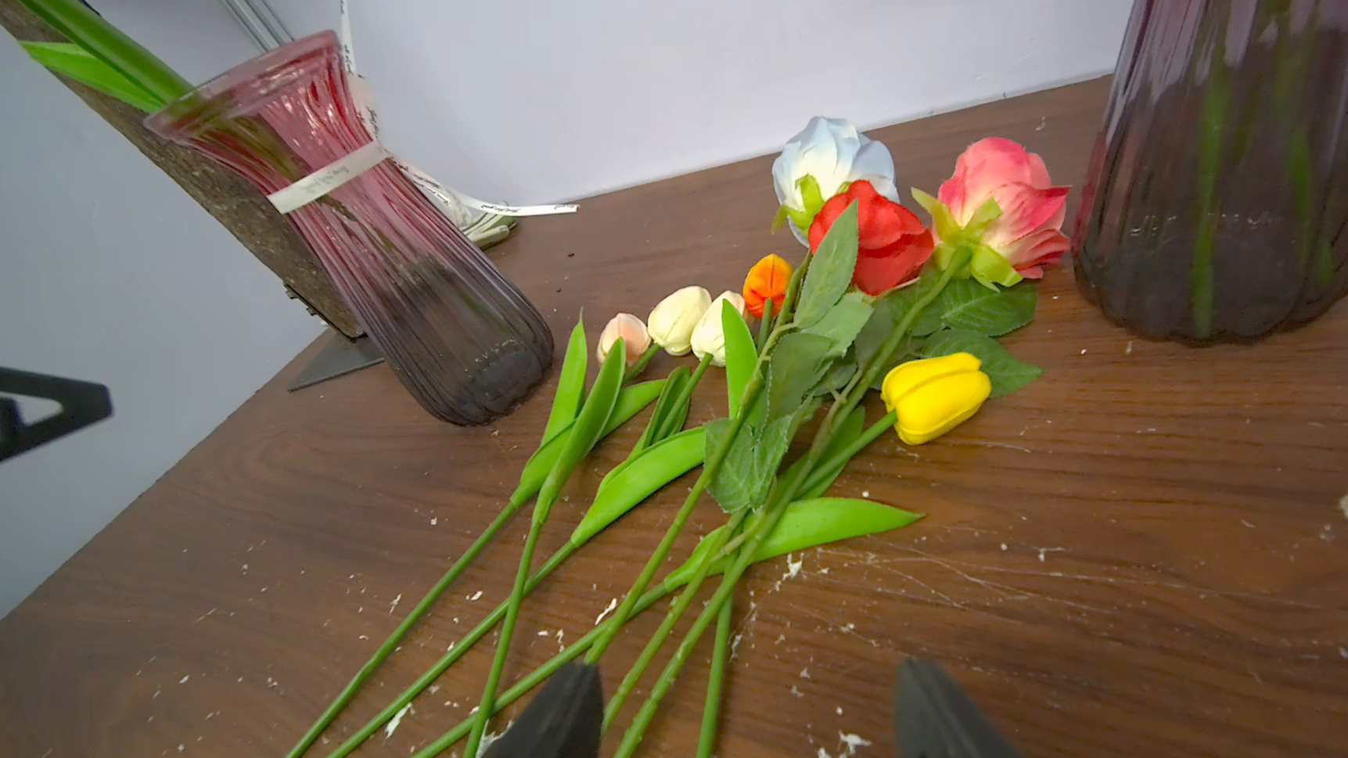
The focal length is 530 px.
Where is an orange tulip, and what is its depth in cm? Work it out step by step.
Position in the image: (766, 284)
Edge pixels: (756, 317), (776, 254)
Size in the image = √((776 − 756)² + (317 − 254)²) = 66 px
True size ≈ 4.2 cm
Distance = focal length × true size / size in the image = 530 × 4.2 / 66 = 33.7 cm
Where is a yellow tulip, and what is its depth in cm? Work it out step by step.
Position in the image: (938, 392)
Edge pixels: (894, 411), (984, 373)
Size in the image = √((984 − 894)² + (411 − 373)²) = 98 px
True size ≈ 4.1 cm
Distance = focal length × true size / size in the image = 530 × 4.1 / 98 = 22.2 cm
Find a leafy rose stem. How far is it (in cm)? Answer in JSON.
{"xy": [756, 535], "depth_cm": 22.8}
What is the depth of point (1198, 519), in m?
0.184
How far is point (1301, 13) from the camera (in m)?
0.153
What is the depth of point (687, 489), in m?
0.283
